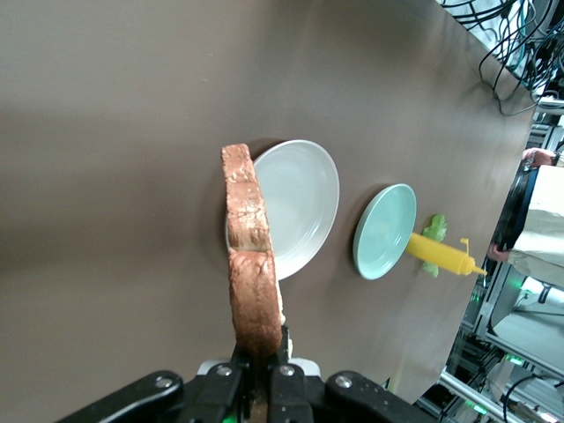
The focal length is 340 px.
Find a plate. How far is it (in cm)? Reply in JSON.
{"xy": [386, 224], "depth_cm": 70.5}
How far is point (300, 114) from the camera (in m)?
0.455
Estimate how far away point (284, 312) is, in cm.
57.0
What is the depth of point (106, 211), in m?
0.327
